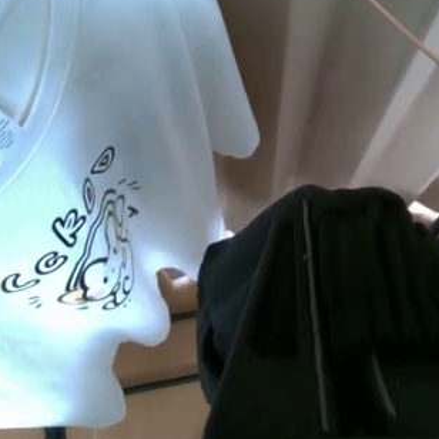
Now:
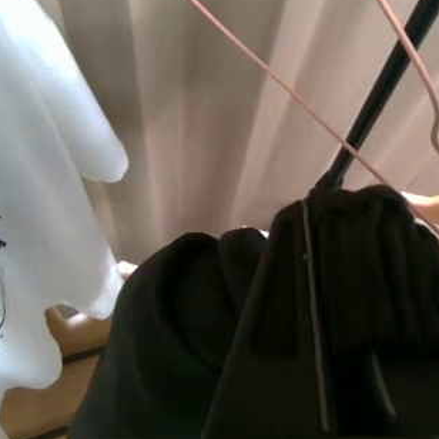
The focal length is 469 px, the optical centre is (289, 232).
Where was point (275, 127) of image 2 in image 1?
[401, 108]
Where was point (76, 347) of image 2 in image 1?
[182, 307]
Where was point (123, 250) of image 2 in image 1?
[232, 220]
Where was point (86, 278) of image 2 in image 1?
[196, 245]
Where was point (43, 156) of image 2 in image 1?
[186, 133]
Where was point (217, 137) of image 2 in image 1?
[342, 116]
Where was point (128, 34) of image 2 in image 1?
[279, 10]
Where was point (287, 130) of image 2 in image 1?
[412, 111]
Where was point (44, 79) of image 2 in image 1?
[199, 56]
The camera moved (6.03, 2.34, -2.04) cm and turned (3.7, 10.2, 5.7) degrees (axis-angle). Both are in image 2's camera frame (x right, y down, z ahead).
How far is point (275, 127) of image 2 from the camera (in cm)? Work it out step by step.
Match in image 1: (401, 108)
Lens distortion: small
Without the rotation = (401, 108) rotated by (-3.7, -10.2, -5.7) degrees = (304, 136)
Disparity in x = 304 - 275 = 29 px
Pixels from centre = 304 - 289 = 15 px
Depth = (focal length * move right - pixels from centre * move ahead) / disparity = (469 * 6.03 - 15 * (-2.04)) / 29 = (2828.07 - (-30.6)) / 29 = 2858.67 / 29 = 98.6 cm
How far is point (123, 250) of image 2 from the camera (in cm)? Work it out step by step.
Match in image 1: (232, 220)
Lens distortion: small
Without the rotation = (232, 220) rotated by (-3.7, -10.2, -5.7) degrees = (145, 261)
Disparity in x = 145 - 123 = 22 px
Pixels from centre = 145 - 289 = -144 px
Depth = (focal length * move right - pixels from centre * move ahead) / disparity = (469 * 6.03 - (-144) * (-2.04)) / 22 = (2828.07 - 293.76) / 22 = 2534.31 / 22 = 115.2 cm
